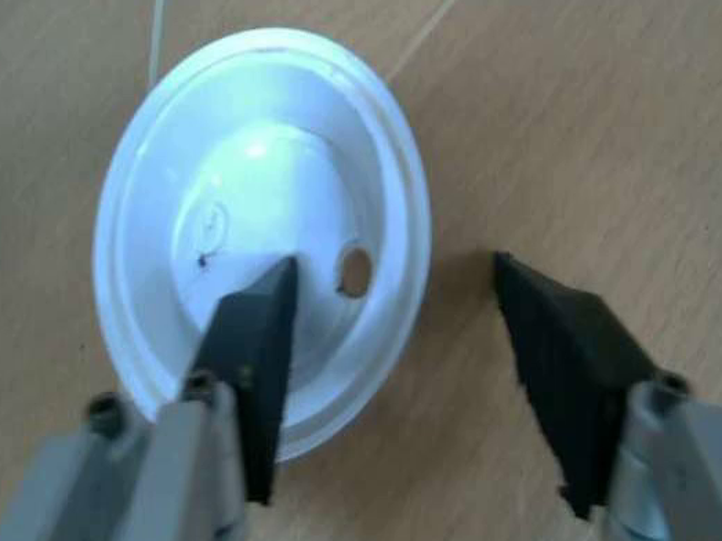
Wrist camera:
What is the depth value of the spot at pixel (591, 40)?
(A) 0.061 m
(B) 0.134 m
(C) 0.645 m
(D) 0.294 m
B
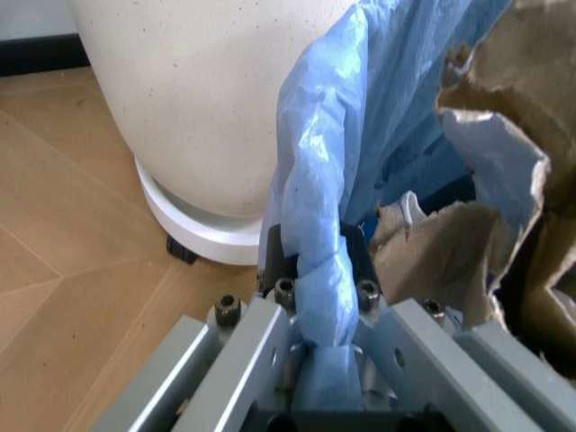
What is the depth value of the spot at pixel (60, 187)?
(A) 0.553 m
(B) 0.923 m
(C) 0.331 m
A
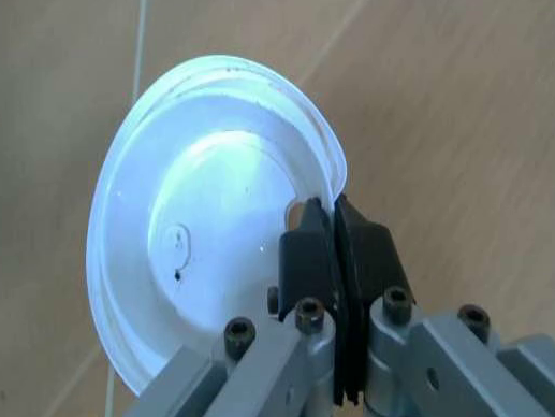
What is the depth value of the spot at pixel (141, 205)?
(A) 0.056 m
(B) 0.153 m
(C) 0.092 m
B
